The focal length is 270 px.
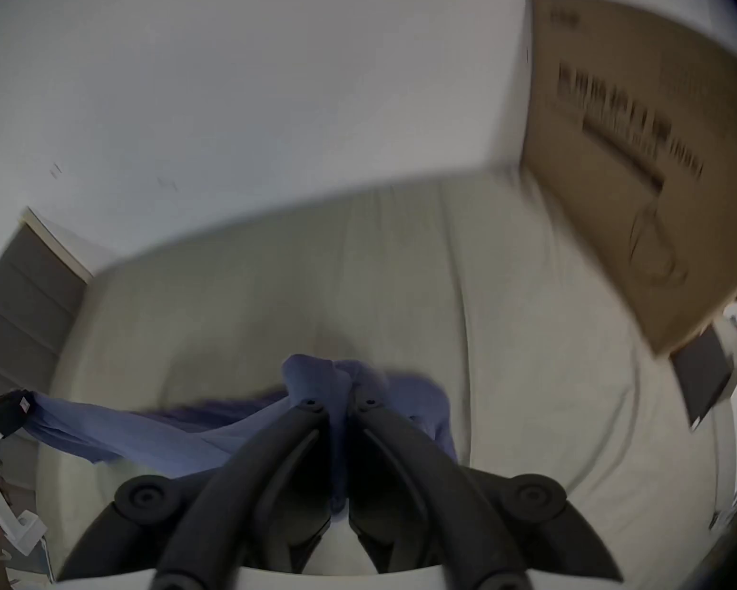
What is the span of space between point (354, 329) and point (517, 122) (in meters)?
0.647

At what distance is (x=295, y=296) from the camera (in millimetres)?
452

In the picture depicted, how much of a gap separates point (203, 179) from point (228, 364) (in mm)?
443

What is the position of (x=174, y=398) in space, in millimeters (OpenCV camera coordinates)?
(-322, 184, 359)

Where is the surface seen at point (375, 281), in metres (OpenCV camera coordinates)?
(0.011, -0.022, 0.448)

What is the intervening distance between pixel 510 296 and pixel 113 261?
43.68 inches

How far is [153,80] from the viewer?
0.298 m

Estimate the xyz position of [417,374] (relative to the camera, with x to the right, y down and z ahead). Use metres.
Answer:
(0.066, 0.106, 0.351)

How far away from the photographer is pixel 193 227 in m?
0.622

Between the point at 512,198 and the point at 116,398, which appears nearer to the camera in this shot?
the point at 116,398

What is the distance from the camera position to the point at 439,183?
0.589 m

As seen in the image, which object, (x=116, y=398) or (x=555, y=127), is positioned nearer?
(x=116, y=398)

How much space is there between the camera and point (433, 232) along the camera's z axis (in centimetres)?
49.8

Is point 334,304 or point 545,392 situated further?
point 334,304

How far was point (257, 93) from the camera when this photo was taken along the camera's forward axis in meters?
0.400

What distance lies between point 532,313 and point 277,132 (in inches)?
23.19

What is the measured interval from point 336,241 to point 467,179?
0.357 metres

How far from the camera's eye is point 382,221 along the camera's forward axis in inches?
21.01

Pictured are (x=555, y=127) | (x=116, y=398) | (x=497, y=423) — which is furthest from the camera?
(x=555, y=127)

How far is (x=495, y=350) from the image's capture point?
35.3 cm

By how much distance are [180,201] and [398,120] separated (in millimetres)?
571

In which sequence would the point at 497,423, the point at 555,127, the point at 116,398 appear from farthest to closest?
the point at 555,127
the point at 116,398
the point at 497,423

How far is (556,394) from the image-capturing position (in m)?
0.302
